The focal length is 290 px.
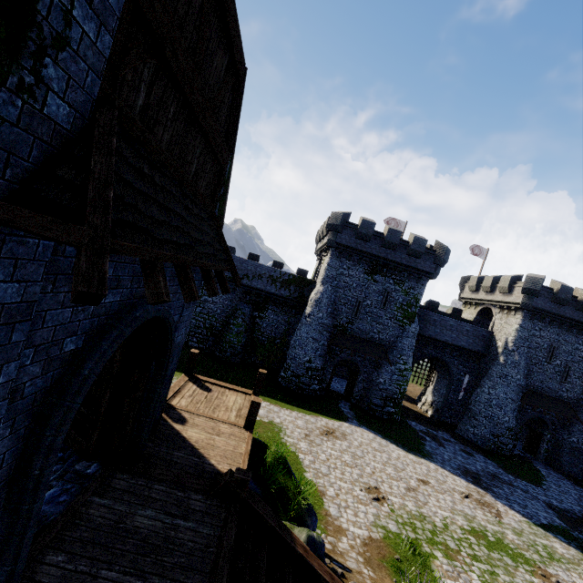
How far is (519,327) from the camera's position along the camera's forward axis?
2862cm

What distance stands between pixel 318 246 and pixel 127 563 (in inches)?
1316

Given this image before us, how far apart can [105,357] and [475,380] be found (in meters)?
37.1

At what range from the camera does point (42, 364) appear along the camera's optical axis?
9.91 ft

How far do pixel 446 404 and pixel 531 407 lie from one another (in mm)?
7470

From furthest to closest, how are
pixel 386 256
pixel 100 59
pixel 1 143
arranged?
pixel 386 256
pixel 100 59
pixel 1 143

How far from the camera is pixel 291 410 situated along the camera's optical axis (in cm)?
2175

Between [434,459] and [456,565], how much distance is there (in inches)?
409

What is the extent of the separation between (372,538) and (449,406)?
24595 millimetres

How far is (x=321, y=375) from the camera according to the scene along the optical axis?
90.2 ft

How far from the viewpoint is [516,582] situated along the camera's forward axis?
12.0m

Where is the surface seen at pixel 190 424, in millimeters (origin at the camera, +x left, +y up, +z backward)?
(3013, -3995, -8727)

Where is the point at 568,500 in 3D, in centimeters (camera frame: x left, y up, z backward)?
(-2101, -1583, -2208)

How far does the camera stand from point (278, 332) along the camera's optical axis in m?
30.8

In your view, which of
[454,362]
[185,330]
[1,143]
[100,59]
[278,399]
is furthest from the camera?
[454,362]

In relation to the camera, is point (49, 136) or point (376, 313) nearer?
point (49, 136)

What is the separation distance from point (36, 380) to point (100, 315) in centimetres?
99

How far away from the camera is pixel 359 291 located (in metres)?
27.8

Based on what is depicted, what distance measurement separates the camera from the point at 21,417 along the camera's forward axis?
2959 millimetres

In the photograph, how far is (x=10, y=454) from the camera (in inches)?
117

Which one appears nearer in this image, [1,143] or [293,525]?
[1,143]

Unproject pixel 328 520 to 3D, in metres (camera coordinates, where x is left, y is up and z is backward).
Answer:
(-1.54, -9.57, -12.18)

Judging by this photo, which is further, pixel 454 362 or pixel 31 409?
pixel 454 362
